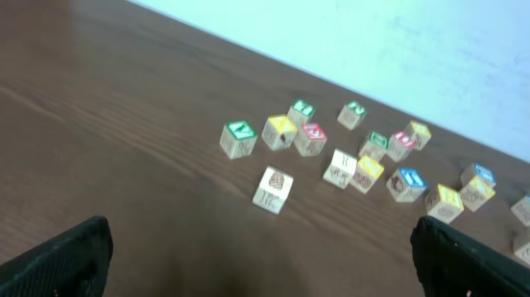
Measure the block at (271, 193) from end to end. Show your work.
True size ≈ 4.0 cm
Opposite edges: (265, 208), (281, 172)
Apparent size = sqrt((281 - 265)^2 + (208 - 172)^2) = 39 px
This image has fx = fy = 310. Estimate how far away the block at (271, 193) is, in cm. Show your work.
Distance = focal length * true size / apparent size = 310 * 4.0 / 39 = 31.8 cm
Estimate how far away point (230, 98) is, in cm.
46.3
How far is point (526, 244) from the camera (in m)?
0.37
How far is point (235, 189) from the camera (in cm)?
33.4
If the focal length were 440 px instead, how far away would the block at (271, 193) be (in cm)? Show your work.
Distance = focal length * true size / apparent size = 440 * 4.0 / 39 = 45.1 cm
